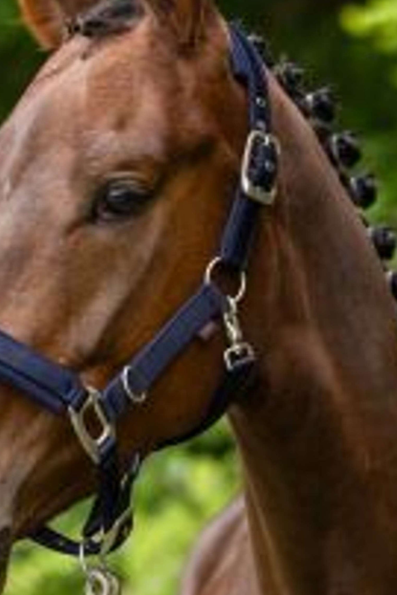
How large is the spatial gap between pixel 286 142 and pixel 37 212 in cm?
64

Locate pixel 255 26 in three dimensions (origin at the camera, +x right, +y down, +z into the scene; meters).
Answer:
(0.19, -0.89, 16.55)

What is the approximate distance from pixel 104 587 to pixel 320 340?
42cm

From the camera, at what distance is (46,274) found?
580 centimetres

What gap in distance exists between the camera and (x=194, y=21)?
617 centimetres

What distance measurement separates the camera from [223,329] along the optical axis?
6.09m

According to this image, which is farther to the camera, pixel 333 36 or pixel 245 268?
pixel 333 36

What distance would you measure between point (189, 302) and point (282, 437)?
1.20 feet

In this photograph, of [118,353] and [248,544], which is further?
[248,544]

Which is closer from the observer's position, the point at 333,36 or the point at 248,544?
the point at 248,544

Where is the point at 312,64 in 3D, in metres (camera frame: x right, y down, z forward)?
(0.40, -0.82, 17.57)

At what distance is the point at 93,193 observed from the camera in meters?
5.86

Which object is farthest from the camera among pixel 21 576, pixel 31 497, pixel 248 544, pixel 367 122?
pixel 367 122

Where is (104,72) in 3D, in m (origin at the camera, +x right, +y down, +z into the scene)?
(-0.11, -0.27, 6.06)

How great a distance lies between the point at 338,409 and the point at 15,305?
0.73 m

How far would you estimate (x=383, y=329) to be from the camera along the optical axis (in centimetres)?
649

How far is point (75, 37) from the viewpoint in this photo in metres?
6.26

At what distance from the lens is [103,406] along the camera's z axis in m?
5.87

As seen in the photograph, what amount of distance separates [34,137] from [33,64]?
12529 mm

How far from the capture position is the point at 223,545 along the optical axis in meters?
9.18

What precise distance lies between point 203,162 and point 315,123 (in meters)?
0.64

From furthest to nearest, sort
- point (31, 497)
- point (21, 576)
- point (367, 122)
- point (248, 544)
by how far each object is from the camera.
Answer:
point (367, 122)
point (21, 576)
point (248, 544)
point (31, 497)

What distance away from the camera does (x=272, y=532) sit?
644cm
